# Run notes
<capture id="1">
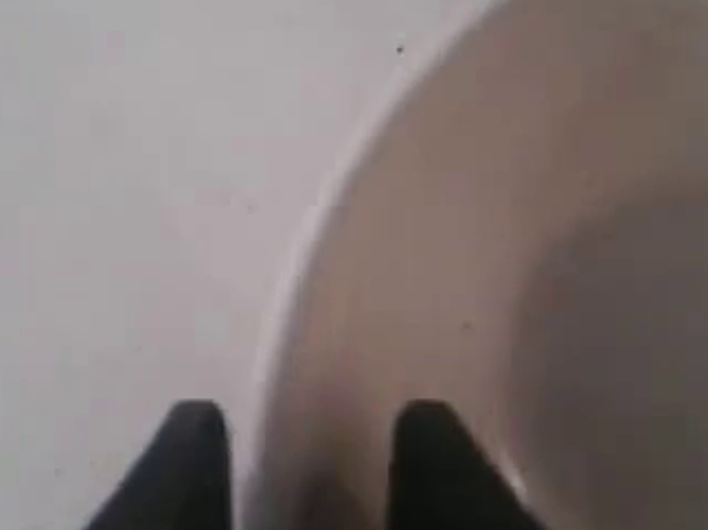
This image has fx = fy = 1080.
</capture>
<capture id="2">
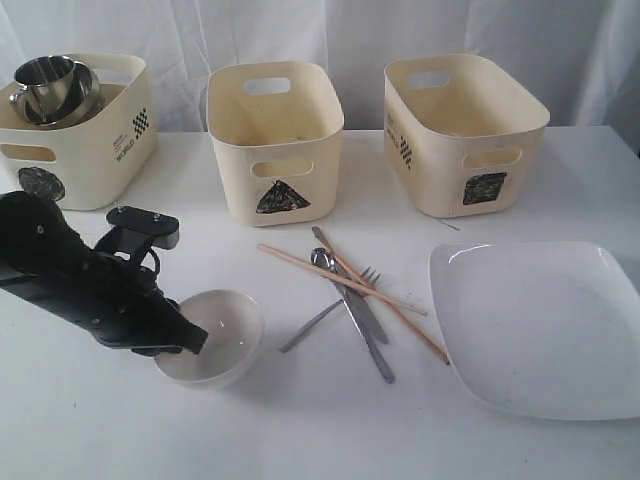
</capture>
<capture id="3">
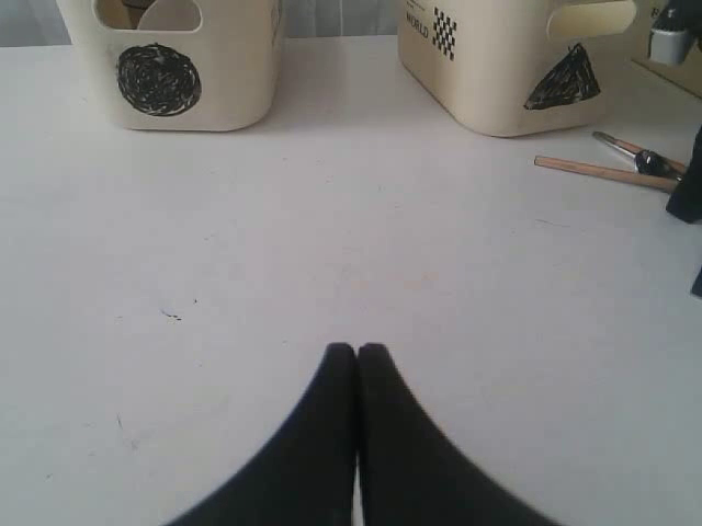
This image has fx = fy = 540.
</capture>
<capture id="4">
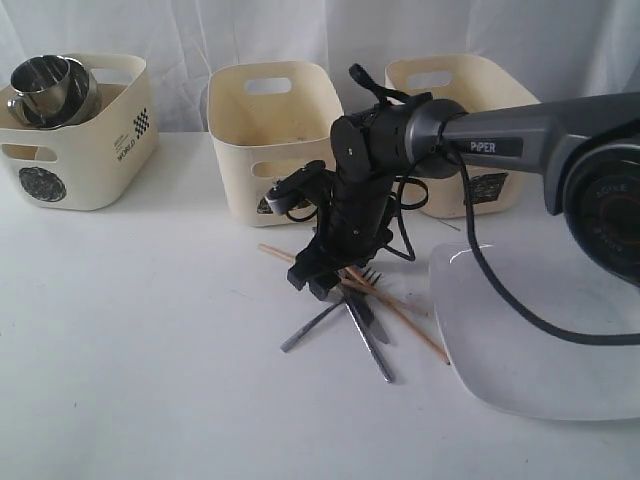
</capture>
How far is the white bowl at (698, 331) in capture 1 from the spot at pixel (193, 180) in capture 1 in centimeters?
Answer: 7 centimetres
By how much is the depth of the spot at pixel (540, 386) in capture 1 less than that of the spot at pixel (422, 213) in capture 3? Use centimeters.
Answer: 26 centimetres
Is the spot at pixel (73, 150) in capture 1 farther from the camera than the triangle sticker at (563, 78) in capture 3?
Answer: no
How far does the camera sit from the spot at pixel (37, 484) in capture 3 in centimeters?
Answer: 23 centimetres
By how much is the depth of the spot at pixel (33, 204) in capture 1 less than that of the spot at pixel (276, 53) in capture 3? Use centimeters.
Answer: 38 centimetres
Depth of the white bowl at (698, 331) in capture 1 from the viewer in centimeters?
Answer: 14 centimetres
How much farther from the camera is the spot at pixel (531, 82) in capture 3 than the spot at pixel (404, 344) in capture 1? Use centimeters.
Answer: 31 centimetres
